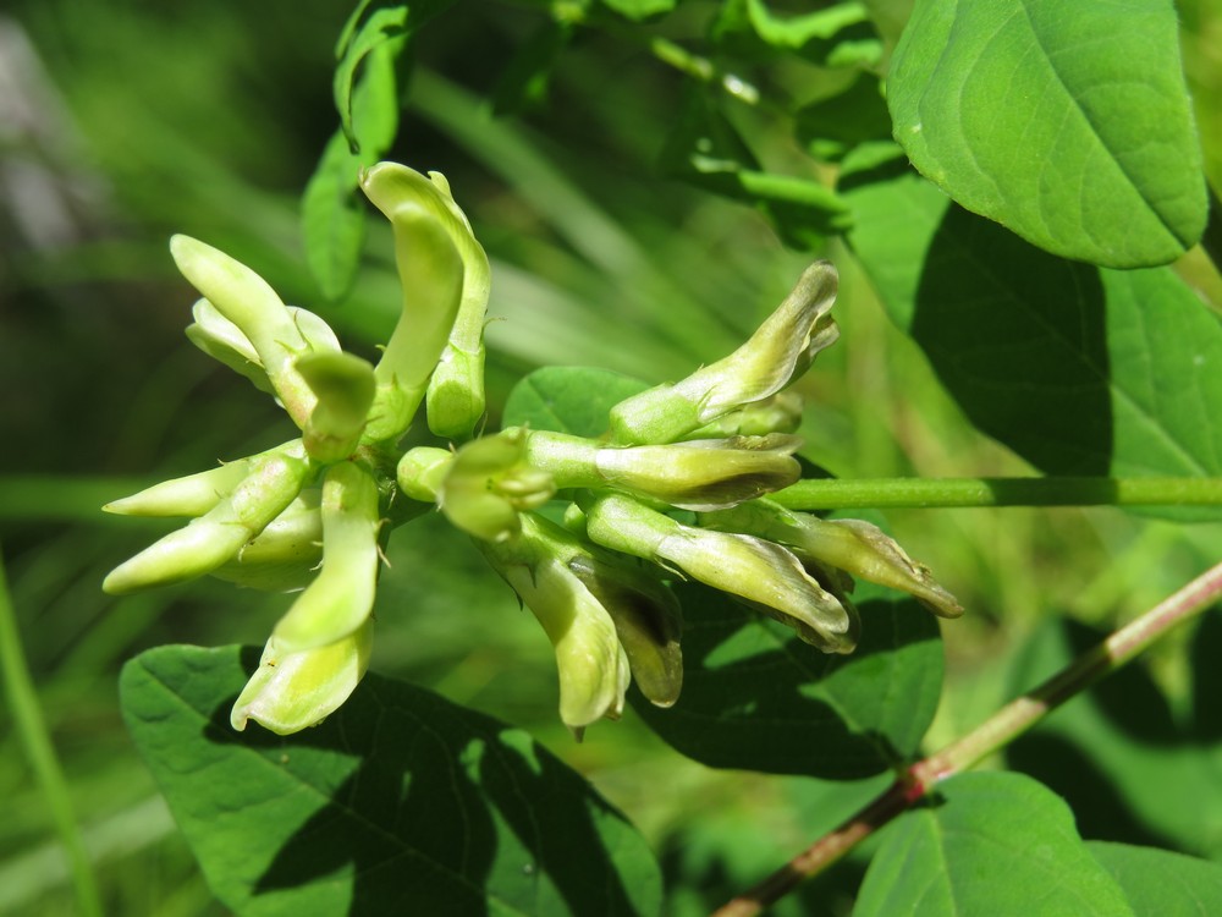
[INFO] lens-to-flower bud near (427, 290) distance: 0.09 m.
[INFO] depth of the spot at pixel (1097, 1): 0.08 m.
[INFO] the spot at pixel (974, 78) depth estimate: 0.09 m.
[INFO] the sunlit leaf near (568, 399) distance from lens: 0.10 m.
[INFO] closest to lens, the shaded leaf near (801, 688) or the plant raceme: The plant raceme.
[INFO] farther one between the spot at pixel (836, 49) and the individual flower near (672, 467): The spot at pixel (836, 49).
